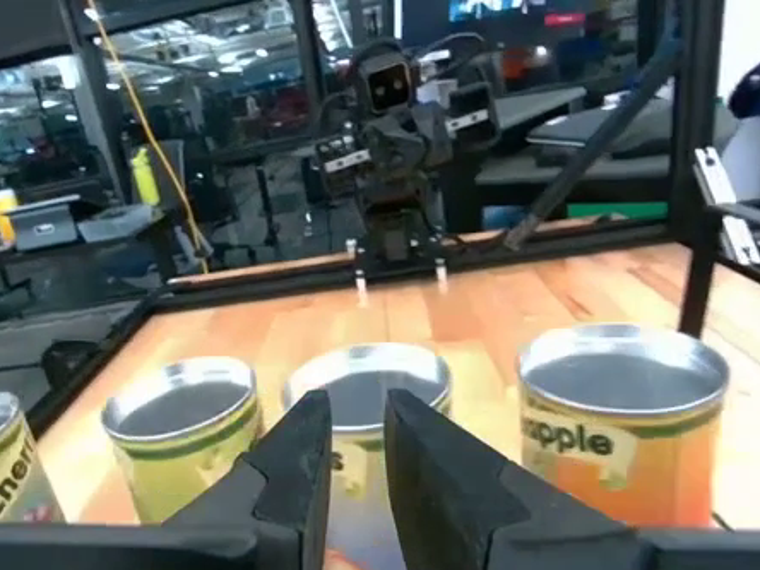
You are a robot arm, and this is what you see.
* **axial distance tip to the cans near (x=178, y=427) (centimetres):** 10.9
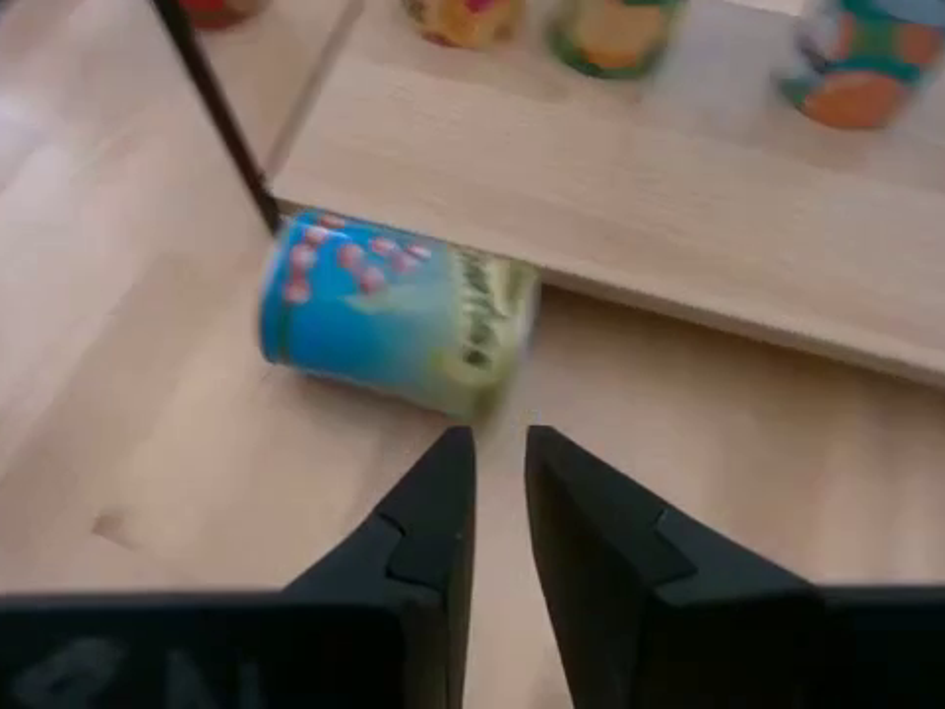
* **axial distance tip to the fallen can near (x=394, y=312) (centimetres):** 13.1
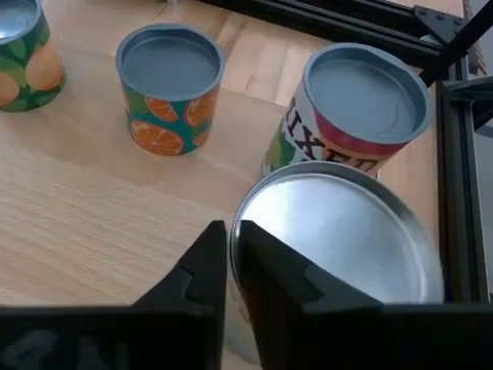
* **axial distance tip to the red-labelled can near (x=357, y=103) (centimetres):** 7.6
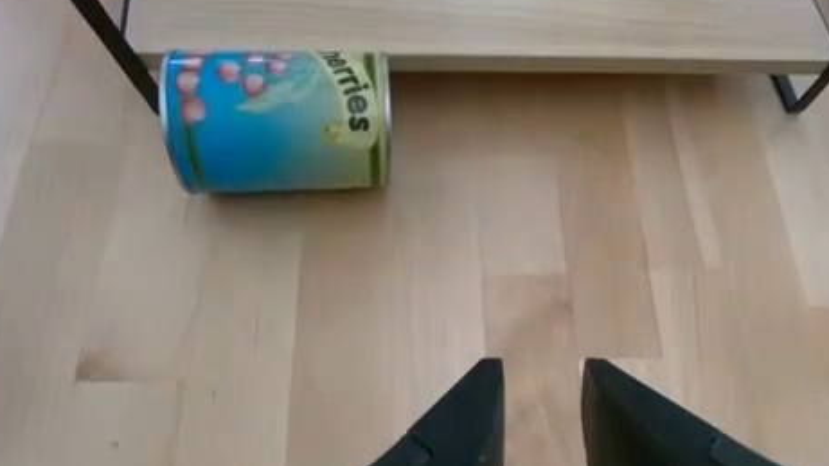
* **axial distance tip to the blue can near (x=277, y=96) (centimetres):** 18.0
